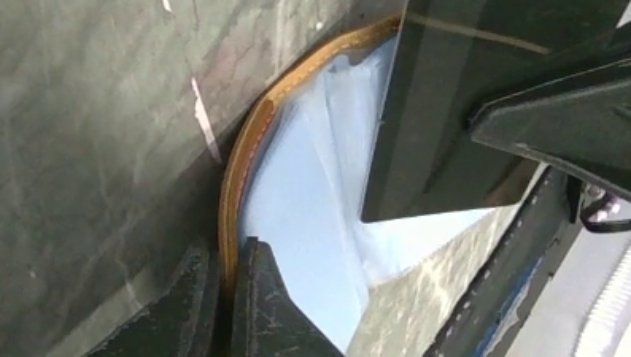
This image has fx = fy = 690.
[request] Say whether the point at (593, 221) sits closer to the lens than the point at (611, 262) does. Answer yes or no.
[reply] yes
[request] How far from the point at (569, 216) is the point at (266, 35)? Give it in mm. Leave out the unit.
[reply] 385
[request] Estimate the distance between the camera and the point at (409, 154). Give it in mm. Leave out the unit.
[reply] 186
